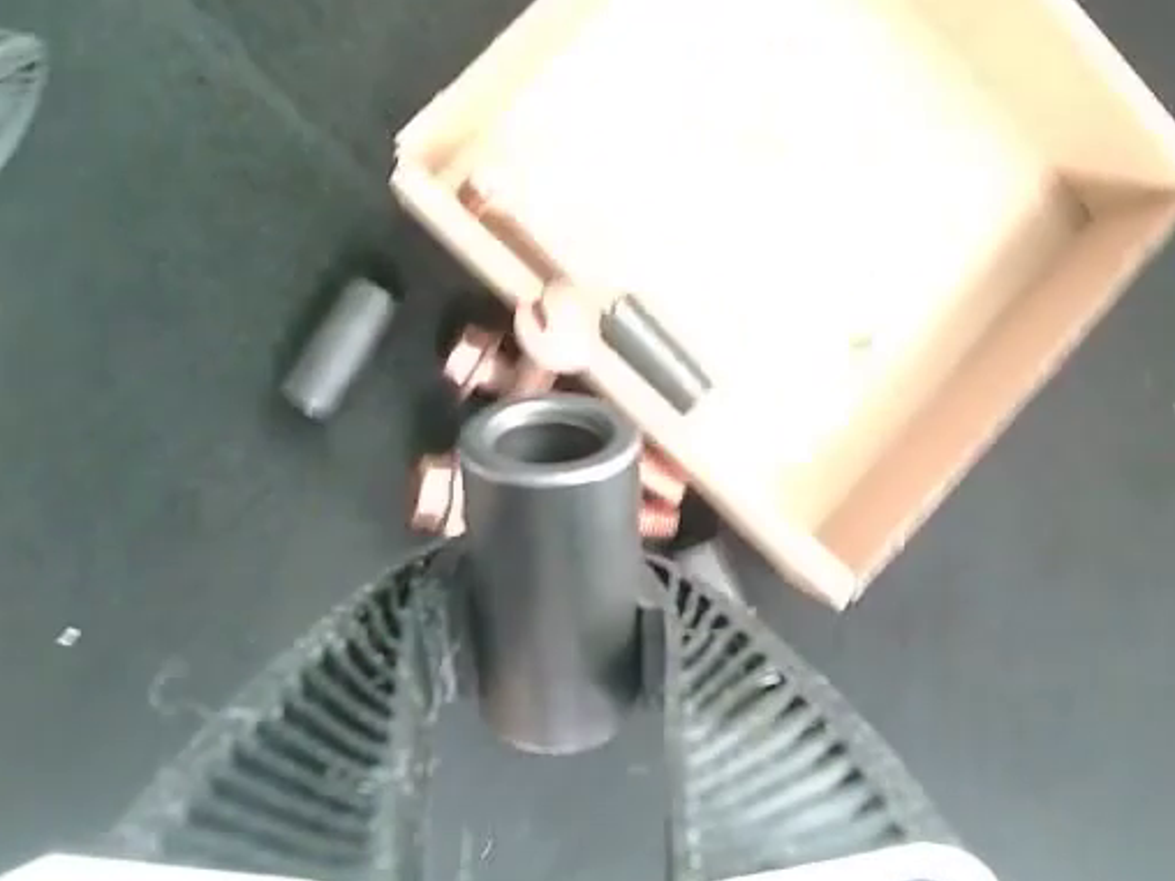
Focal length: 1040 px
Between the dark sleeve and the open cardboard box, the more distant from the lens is the open cardboard box.
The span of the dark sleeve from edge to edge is 2.0 cm.
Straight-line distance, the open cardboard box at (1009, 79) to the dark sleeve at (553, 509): 25.0 cm.
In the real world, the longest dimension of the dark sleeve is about 4.3 cm.
